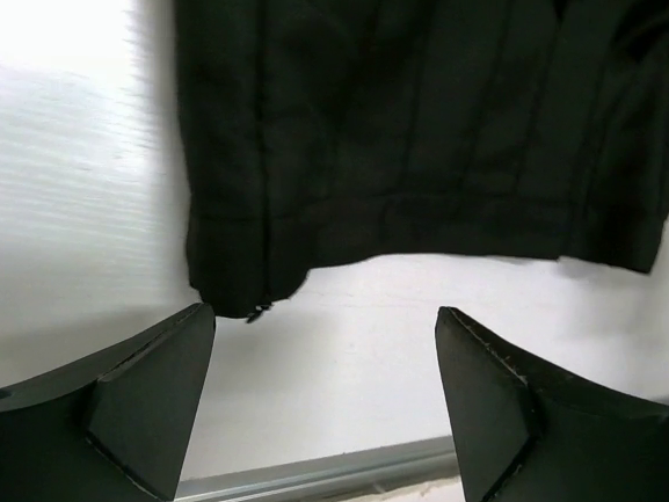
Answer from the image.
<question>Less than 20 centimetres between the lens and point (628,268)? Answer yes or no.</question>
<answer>no</answer>
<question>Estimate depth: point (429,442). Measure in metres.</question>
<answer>around 0.285 metres</answer>
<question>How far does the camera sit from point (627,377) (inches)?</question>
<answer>around 16.1 inches</answer>
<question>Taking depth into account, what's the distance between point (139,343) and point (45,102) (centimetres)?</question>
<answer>around 8.9 centimetres</answer>
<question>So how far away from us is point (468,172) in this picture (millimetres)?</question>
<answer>around 238 millimetres</answer>
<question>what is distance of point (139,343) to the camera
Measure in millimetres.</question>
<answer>around 106 millimetres</answer>
